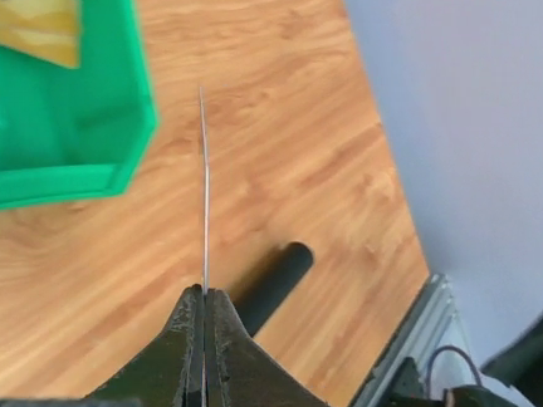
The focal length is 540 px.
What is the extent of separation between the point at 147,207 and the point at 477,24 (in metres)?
0.55

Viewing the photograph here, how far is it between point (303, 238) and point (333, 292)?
8.5cm

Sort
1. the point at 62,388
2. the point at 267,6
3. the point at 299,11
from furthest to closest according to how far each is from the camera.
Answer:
1. the point at 299,11
2. the point at 267,6
3. the point at 62,388

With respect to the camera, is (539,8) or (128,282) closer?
(128,282)

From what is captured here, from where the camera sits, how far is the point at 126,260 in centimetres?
41.8

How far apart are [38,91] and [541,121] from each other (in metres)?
0.66

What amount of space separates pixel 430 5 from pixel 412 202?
297 mm

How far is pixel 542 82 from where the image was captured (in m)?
0.76

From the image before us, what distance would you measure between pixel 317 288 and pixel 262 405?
56.3 cm

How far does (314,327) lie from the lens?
0.61 m

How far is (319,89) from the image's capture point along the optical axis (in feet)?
2.31

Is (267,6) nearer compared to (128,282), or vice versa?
(128,282)

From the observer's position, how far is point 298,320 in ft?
1.94

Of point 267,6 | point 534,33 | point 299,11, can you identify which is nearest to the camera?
point 267,6

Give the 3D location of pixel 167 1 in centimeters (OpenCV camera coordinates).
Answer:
(-9.7, -18.6, 50.3)

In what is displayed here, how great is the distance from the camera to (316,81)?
69.9cm

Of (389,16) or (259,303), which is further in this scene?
(389,16)

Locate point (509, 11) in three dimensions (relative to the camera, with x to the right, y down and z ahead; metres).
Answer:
(0.301, -0.245, 0.746)

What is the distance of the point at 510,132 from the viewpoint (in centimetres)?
79.9

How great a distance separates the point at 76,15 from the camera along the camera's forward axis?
37.3 centimetres

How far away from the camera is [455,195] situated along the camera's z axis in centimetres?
87.0

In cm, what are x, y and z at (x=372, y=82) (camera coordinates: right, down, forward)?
(14.9, -18.2, 85.5)

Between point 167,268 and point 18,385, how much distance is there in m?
0.16
